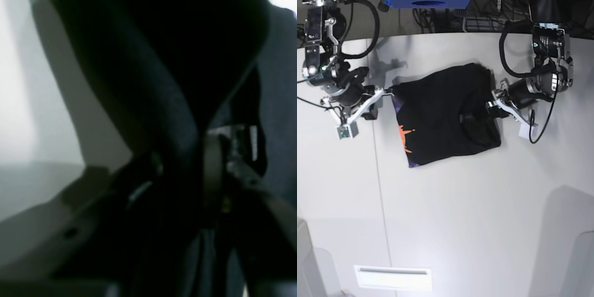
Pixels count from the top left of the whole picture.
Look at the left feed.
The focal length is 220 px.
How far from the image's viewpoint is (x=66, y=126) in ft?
0.286

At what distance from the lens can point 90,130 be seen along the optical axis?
93 mm

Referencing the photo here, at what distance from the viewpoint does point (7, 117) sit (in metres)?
0.076

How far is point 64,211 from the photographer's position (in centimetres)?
9.0

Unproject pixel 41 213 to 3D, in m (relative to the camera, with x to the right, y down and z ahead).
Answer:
(-0.036, 0.022, 0.085)

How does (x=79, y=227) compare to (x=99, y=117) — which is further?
(x=99, y=117)

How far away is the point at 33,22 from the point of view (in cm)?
7.7

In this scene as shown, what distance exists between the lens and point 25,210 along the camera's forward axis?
82mm

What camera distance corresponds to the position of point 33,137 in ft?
0.265

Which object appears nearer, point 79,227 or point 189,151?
point 79,227

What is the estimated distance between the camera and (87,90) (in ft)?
0.297

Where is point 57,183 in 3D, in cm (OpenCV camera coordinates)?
(-3.2, 1.3, 8.7)

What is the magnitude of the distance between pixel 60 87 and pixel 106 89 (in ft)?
0.050
